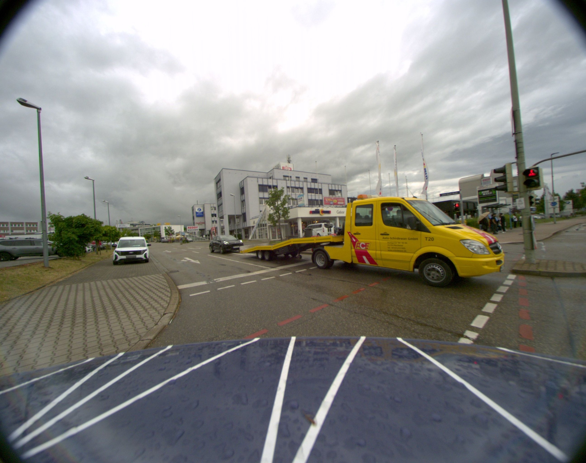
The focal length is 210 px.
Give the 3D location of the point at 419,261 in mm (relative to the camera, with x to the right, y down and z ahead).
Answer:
(3045, 663, 4979)

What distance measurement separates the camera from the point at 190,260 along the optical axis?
1430 cm

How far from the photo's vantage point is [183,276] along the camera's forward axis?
8.50m

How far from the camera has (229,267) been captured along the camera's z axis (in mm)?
10099

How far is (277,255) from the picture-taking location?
10505 millimetres

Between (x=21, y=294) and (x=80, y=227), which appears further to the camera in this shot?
(x=80, y=227)

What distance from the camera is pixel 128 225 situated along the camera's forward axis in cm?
5140

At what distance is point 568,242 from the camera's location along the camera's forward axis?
11231mm

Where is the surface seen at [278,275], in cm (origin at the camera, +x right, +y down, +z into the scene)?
(-58, 155, 772)

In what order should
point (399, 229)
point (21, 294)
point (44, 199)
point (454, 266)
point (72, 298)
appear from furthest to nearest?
1. point (44, 199)
2. point (21, 294)
3. point (72, 298)
4. point (399, 229)
5. point (454, 266)

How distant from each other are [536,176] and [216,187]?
57287 millimetres

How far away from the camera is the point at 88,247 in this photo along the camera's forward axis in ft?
46.0

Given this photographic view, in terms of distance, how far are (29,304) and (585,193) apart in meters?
84.2

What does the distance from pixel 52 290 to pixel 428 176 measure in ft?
83.1

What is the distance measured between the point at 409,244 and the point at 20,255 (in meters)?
25.5

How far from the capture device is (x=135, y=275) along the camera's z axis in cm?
925

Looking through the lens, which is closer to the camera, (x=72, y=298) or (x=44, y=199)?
(x=72, y=298)

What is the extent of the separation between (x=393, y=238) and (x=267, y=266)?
5952 mm

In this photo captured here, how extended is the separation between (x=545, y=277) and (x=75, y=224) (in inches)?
839

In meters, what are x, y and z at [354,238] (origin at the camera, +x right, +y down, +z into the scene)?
(1.84, 0.15, 6.30)

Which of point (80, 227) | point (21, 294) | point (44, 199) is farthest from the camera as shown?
point (80, 227)

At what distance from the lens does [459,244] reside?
4.39 meters

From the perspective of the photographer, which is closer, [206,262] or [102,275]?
[102,275]
